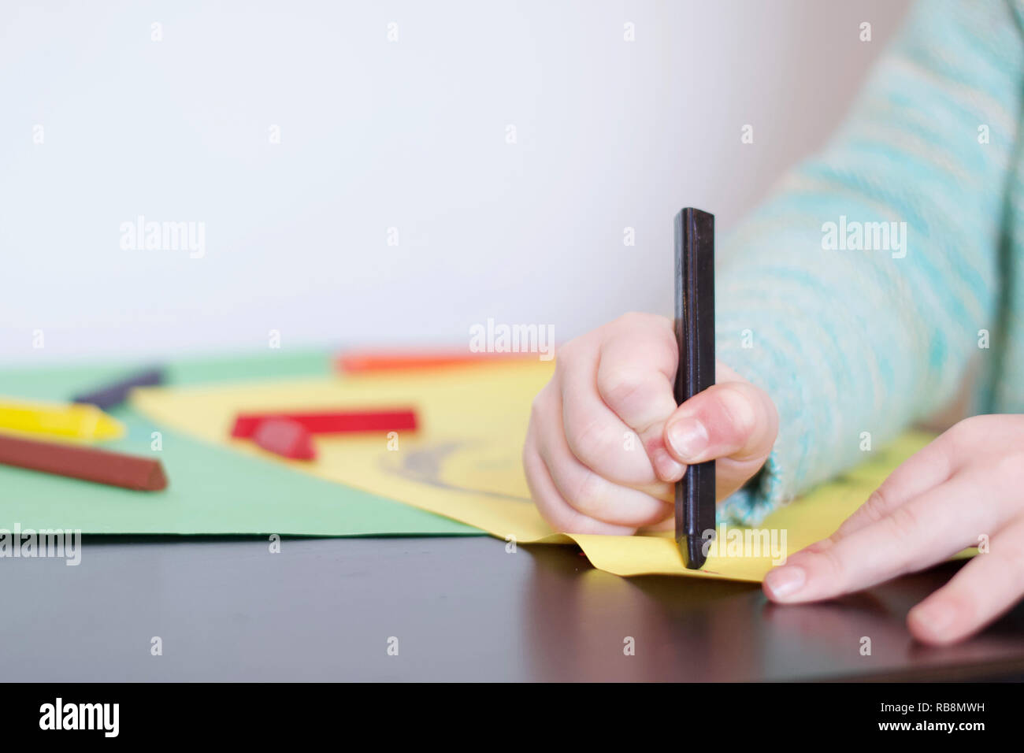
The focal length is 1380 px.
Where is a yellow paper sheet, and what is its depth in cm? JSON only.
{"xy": [488, 460], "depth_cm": 37.0}
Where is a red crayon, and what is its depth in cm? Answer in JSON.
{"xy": [417, 358], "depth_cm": 54.8}
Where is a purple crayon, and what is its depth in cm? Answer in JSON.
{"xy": [121, 388], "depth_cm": 46.0}
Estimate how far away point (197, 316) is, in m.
0.589
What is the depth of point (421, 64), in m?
0.582
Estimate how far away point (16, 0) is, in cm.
54.4
